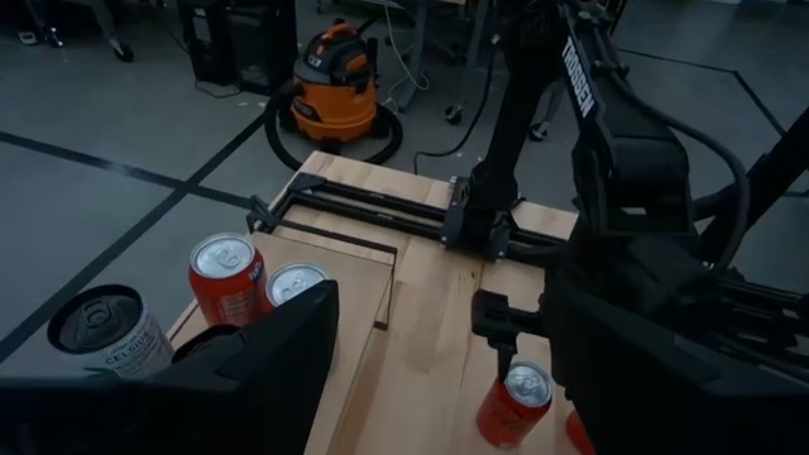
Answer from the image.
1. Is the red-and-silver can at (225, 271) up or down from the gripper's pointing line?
Move the gripper down.
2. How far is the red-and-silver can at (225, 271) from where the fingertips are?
Around 11.2 inches to the red-and-silver can at (225, 271).
